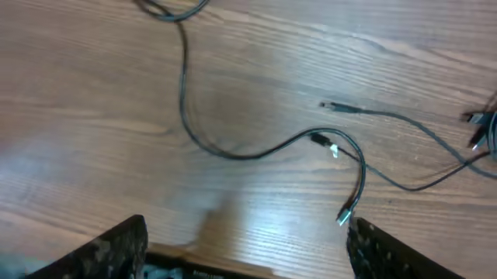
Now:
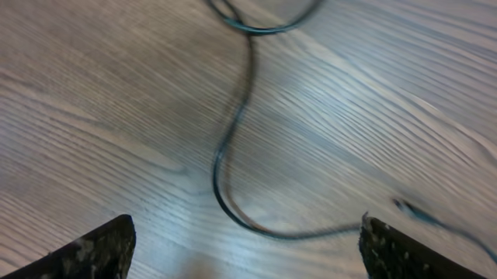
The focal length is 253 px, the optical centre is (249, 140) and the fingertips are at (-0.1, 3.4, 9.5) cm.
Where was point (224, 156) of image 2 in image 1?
[191, 112]
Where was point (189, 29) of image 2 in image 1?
[139, 31]
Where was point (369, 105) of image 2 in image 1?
[278, 41]
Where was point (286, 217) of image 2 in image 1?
[250, 142]
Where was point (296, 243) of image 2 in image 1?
[263, 159]
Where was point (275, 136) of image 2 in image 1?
[220, 86]
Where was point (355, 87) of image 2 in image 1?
[263, 31]
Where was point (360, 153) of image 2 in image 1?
[286, 78]
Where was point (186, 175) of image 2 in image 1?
[172, 134]
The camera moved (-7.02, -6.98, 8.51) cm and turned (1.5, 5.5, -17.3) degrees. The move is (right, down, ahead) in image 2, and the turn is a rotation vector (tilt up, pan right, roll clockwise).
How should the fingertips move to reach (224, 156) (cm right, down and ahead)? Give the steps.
Match in image 1: (191, 112)
Lens distortion: small
Corrected for the turn = (191, 112) rotated by (-1.5, -5.5, 17.3) degrees = (176, 98)
Parallax in y = 98 - 156 = -58 px
Pixels from centre = 98 - 140 = -42 px
Depth = (focal length · move down - pixels from centre · move ahead) / parallax = (253 · (-6.98) - (-42) · 8.51) / (-58) = (-1765.94 - (-357.42)) / (-58) = -1408.52 / (-58) = 24.3 cm
Right of the camera = (x - centre x) · depth / focal length = (224 - 249) · 24.3 / 253 = -2.4 cm
Down from the camera = (y - centre y) · depth / focal length = (156 - 140) · 24.3 / 253 = 1.5 cm
Offset = (right, down, depth) - fingertips = (-2.4, 1.5, 24.3) - (-0.1, 3.4, 9.5) = (-2.3, -1.9, 14.8) cm
Would the fingertips close on that exact spot? no
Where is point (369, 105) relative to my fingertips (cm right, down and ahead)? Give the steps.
Match in image 1: (278, 41)
Lens distortion: small
Corrected for the turn = (278, 41) rotated by (-1.5, -5.5, 17.3) degrees = (280, 59)
Parallax in x = 280 - 369 = -89 px
Pixels from centre = 280 - 249 = 31 px
Depth = (focal length · move right - pixels from centre · move ahead) / parallax = (253 · (-7.02) - 31 · 8.51) / (-89) = (-1776.06 - 263.81) / (-89) = -2039.87 / (-89) = 22.9 cm
Right of the camera ≈ 11.0 cm
Down from the camera ≈ -3.1 cm
Offset = (right, down, depth) - fingertips = (11.0, -3.1, 22.9) - (-0.1, 3.4, 9.5) = (11.1, -6.5, 13.4) cm
Would the fingertips close on that exact spot? no
